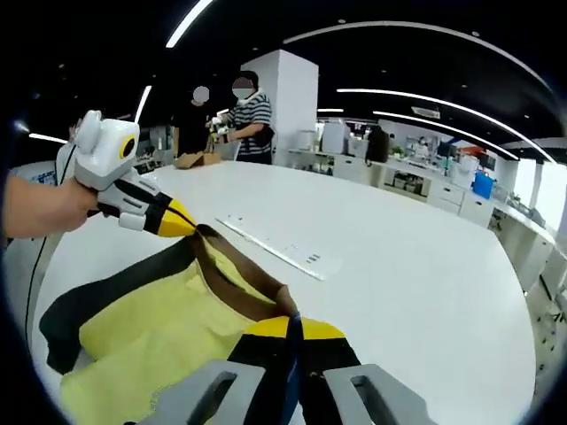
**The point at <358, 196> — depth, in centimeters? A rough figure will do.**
59 centimeters

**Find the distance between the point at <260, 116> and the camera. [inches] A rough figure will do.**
53 inches

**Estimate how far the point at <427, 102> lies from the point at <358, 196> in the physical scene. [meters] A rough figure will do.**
5.42 meters

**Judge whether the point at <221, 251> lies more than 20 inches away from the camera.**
no

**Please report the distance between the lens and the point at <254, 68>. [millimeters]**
2418 millimeters

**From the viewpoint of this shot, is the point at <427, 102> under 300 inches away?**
yes

